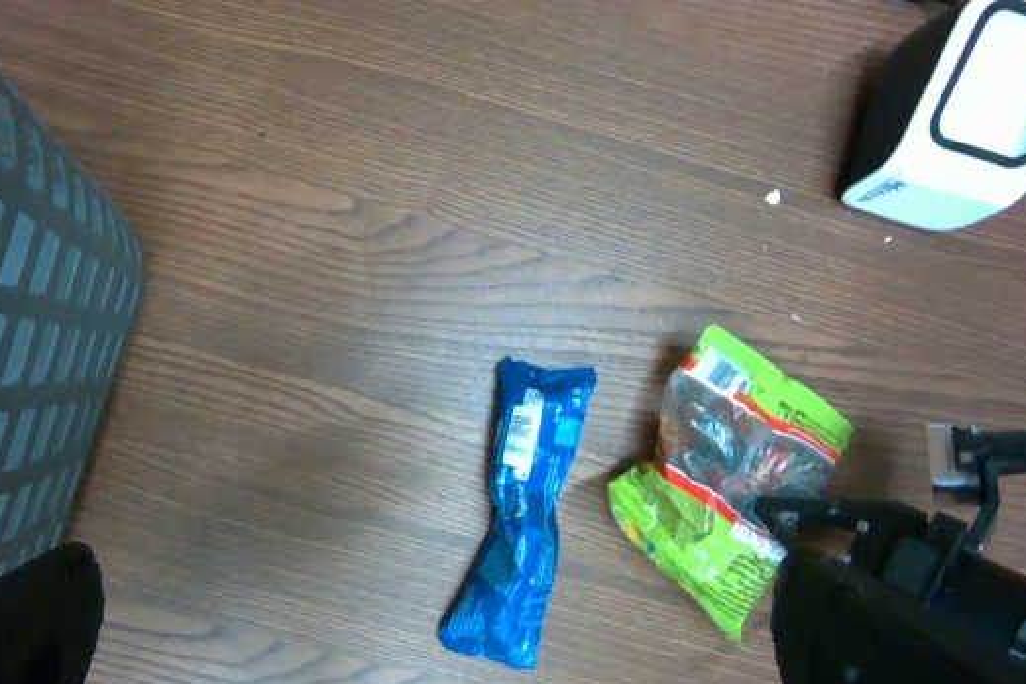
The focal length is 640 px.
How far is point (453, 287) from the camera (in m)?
0.419
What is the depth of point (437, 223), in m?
0.420
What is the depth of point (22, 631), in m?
0.078
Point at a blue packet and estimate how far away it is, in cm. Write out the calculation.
Position in the image: (494, 622)
Opposite edges: (485, 655), (547, 371)
Apparent span = √((547 - 485)² + (655 - 371)²) = 291 px
True span ≈ 17.8 cm
Distance = focal length × true span / apparent span = 640 × 17.8 / 291 = 39.1 cm
